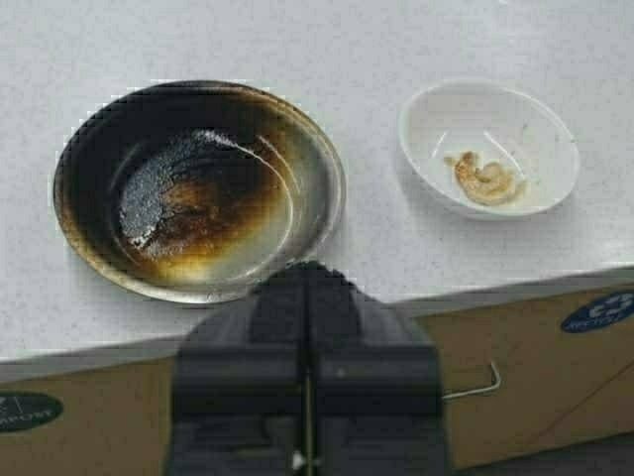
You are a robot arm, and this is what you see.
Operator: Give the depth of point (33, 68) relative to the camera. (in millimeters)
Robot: about 569 millimeters
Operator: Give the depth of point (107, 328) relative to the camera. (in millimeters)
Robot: about 441 millimeters
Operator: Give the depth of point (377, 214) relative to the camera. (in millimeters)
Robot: about 519 millimeters
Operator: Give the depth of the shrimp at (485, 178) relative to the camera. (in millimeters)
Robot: about 553 millimeters
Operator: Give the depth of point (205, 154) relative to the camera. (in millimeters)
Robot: about 522 millimeters
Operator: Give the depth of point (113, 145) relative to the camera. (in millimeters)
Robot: about 499 millimeters
